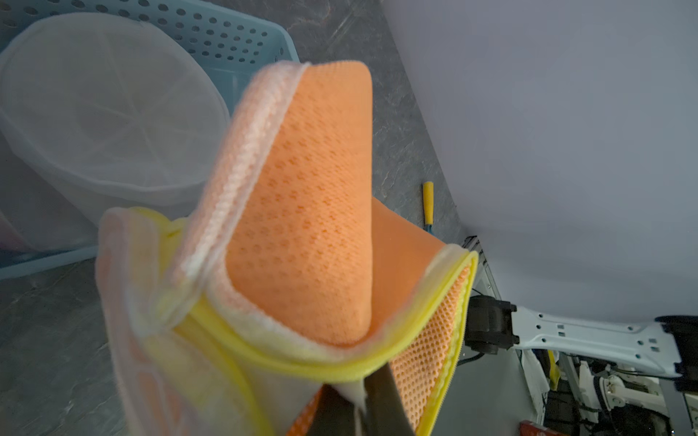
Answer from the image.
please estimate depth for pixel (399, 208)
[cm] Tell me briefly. The estimated depth of pixel (399, 208) from the camera is 52.8 centimeters.
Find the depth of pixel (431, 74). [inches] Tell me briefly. The depth of pixel (431, 74) is 25.8 inches.
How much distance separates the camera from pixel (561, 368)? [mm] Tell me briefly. Relative to the camera, pixel (561, 368) sits at a depth of 1016 millimeters.
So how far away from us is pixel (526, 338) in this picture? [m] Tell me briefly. The camera sees pixel (526, 338) at a depth of 0.374 meters.
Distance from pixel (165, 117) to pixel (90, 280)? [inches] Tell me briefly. Going straight from pixel (90, 280) to pixel (165, 117) covers 6.2 inches.
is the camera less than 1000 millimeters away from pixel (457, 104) Yes.
